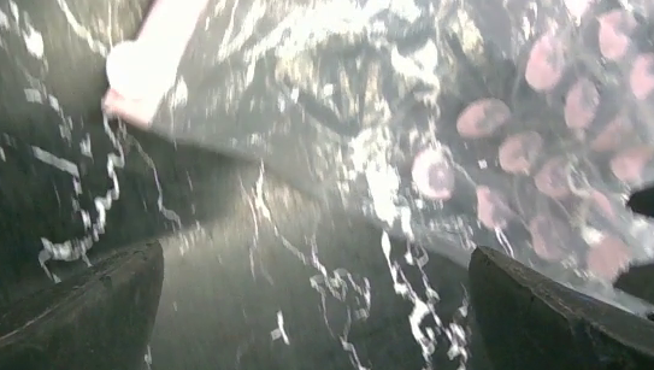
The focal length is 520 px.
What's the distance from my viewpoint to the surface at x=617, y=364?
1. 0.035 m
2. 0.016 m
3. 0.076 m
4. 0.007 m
3
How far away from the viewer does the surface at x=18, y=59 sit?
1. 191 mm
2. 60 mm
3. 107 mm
1
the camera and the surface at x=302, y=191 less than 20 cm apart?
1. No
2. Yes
1
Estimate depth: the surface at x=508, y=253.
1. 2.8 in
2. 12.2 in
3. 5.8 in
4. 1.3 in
2
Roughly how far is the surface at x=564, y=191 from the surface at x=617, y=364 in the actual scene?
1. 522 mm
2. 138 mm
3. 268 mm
3
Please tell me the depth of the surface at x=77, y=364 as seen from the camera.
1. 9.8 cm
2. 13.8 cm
1
